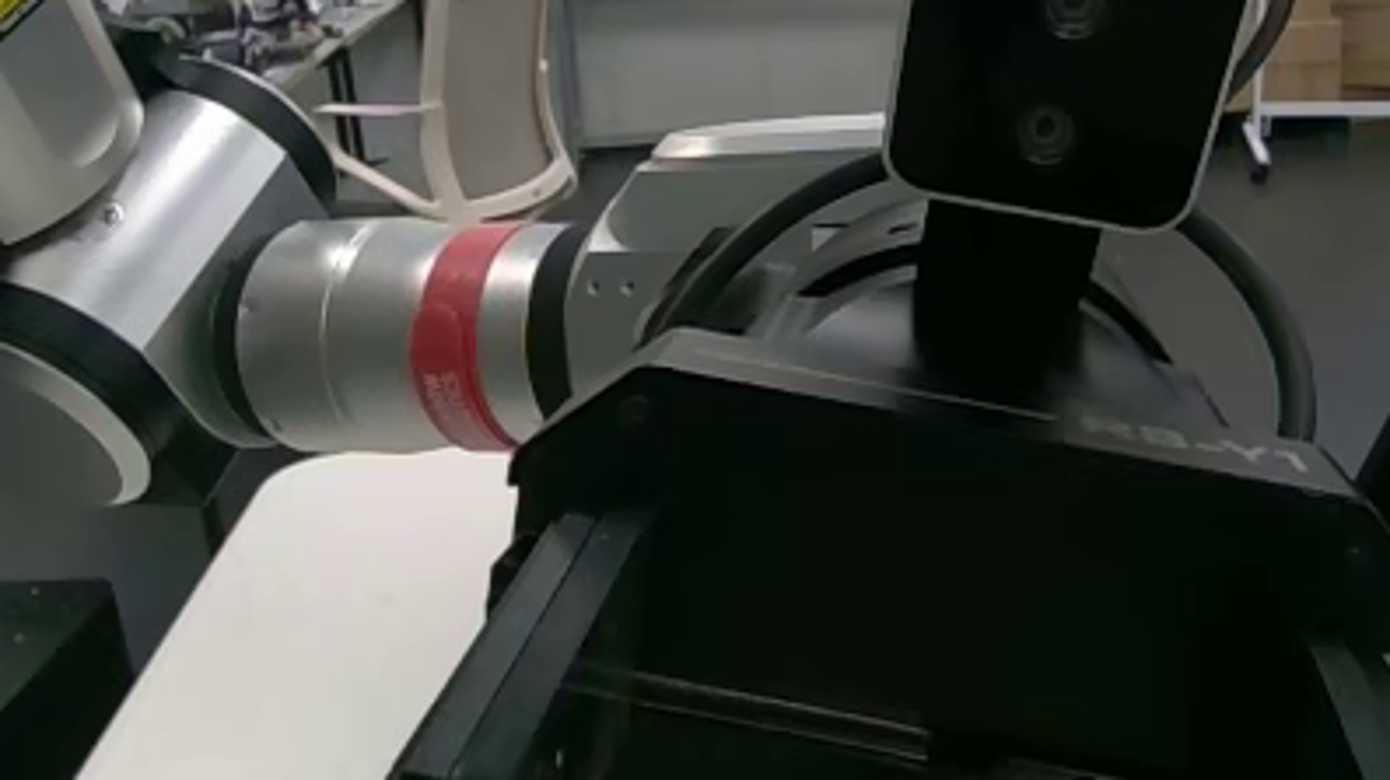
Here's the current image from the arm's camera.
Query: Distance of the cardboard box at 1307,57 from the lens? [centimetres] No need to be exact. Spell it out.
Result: five hundred four centimetres
